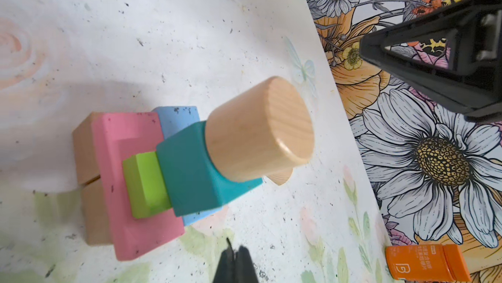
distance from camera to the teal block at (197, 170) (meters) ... 0.09
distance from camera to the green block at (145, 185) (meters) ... 0.10
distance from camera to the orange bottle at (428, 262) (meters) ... 0.41
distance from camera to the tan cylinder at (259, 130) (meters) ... 0.08
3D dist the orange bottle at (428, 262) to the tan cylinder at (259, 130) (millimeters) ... 509
